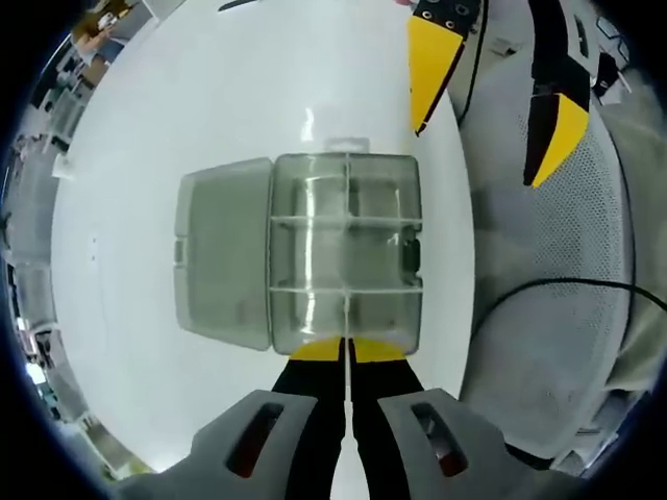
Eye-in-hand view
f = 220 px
camera to the white table at <208, 94> distance pls
Answer in cm. Digits only.
22
Between the point at <182, 103> and the point at <409, 185>, how far is it in cm? Digits only.
34
How far into the scene is the point at <353, 83>, counting from the camera in cm? Digits only.
22
Which would the camera see as farther away: the point at <182, 103> or the point at <409, 185>?
point at <182, 103>
Estimate the camera's range to the point at <468, 317>. Answer in cm. Digits only.
20
